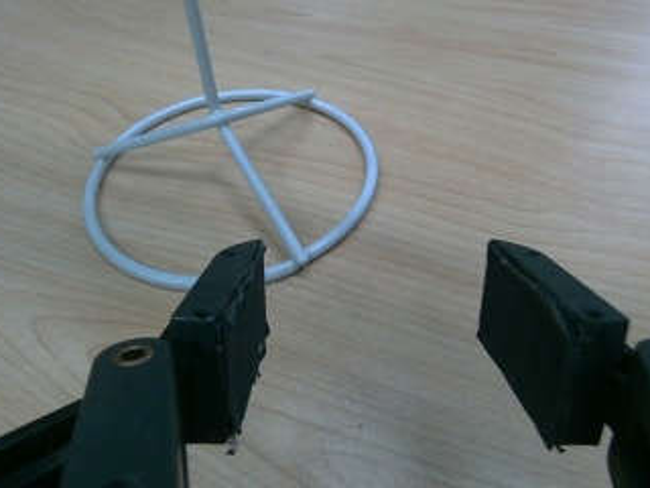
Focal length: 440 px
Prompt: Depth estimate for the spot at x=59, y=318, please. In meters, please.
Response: 0.163 meters

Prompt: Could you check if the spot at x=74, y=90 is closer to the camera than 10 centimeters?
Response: No

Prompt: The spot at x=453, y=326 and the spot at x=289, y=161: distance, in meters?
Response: 0.111 meters

